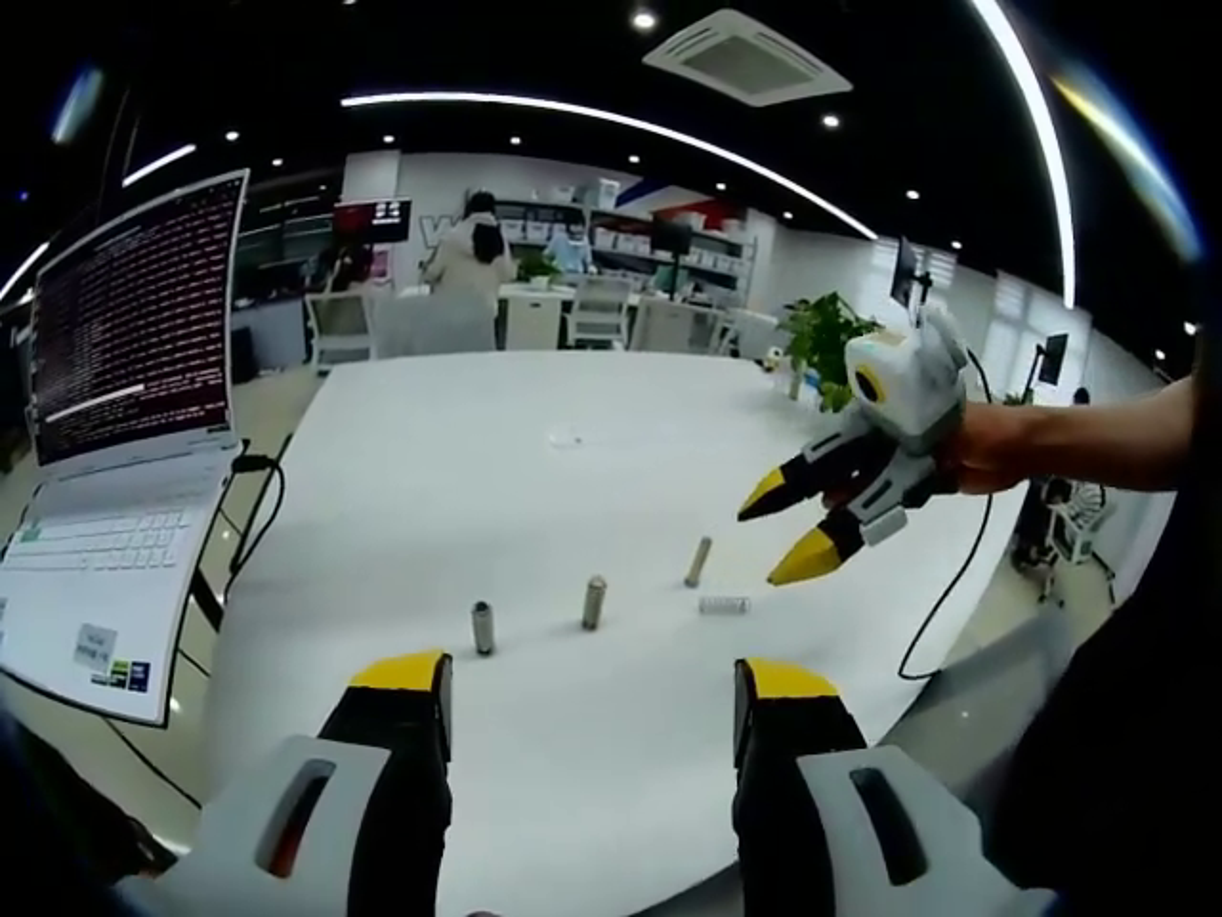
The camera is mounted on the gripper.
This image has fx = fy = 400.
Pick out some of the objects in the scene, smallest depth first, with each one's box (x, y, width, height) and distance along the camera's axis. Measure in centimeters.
- small metal cylinder: [472, 602, 23, 53]; 27.0 cm
- small metal cylinder: [582, 575, 25, 55]; 31.7 cm
- green potted plant: [781, 292, 99, 121]; 76.8 cm
- white office chair: [376, 292, 120, 67]; 117.9 cm
- black monitor: [890, 237, 28, 72]; 146.9 cm
- white office chair: [304, 290, 74, 84]; 190.5 cm
- black monitor: [332, 201, 80, 44]; 236.1 cm
- white office chair: [504, 292, 57, 60]; 284.2 cm
- white office chair: [567, 277, 65, 73]; 300.3 cm
- green potted plant: [517, 250, 44, 38]; 334.1 cm
- black monitor: [651, 216, 42, 44]; 369.5 cm

